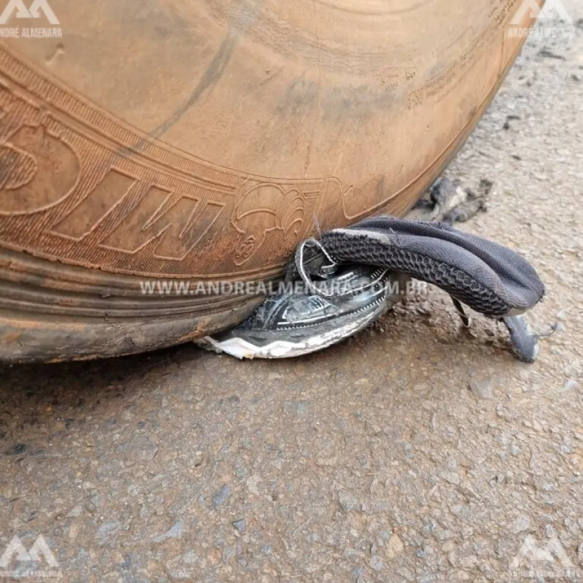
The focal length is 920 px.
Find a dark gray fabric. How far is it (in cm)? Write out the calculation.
Location: (443, 261)
Opposite edges: (322, 234), (544, 292)
Apparent size = sqrt((544 - 322)^2 + (292 - 234)^2) = 229 px
Physical size ≈ 17.5 cm
Distance = focal length * physical size / apparent size = 920 * 17.5 / 229 = 70.3 cm
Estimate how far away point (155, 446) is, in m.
0.653
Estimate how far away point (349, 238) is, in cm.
71.2
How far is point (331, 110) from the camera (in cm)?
67.0
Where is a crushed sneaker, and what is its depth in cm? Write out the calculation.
Location: (370, 289)
Opposite edges: (204, 341), (530, 265)
Apparent size = sqrt((530 - 204)^2 + (341 - 265)^2) = 335 px
Physical size ≈ 26.0 cm
Distance = focal length * physical size / apparent size = 920 * 26.0 / 335 = 71.4 cm
